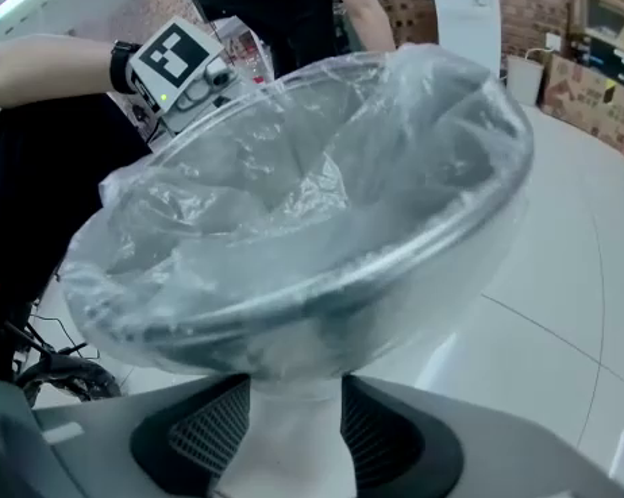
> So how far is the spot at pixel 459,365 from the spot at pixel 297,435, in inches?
10.4 inches
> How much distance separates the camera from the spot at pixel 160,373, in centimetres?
35.1 centimetres
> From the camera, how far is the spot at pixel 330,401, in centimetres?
25.3 centimetres
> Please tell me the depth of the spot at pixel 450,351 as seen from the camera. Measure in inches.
9.8 inches
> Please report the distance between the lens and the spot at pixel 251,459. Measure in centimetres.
21.4 centimetres
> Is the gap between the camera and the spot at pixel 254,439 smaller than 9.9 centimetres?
no
